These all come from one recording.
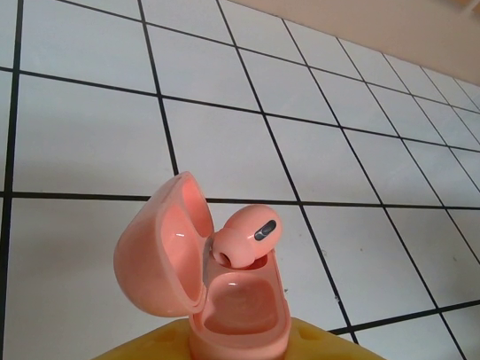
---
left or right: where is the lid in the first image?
left
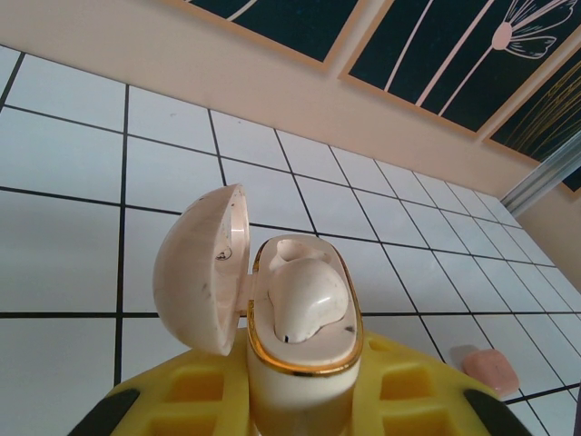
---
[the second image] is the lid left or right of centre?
left
